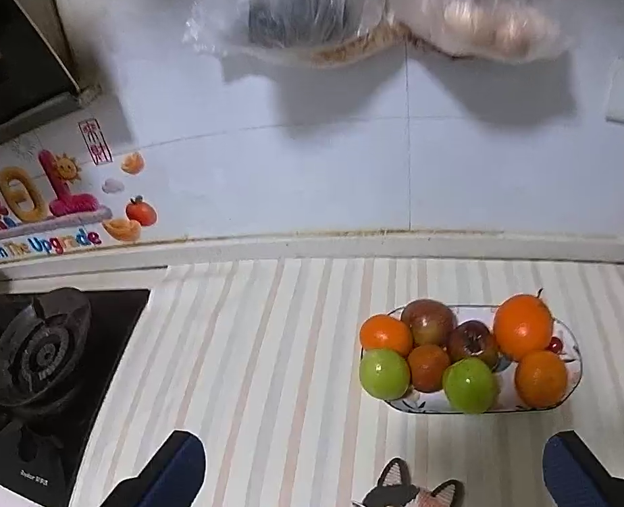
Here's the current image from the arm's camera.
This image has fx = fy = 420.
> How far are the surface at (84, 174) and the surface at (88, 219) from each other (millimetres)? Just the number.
104
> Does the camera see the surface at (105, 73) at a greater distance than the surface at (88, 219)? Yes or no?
no
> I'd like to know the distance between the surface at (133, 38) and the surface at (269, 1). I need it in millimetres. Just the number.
257
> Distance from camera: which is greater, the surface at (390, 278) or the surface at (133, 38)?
surface at (390, 278)
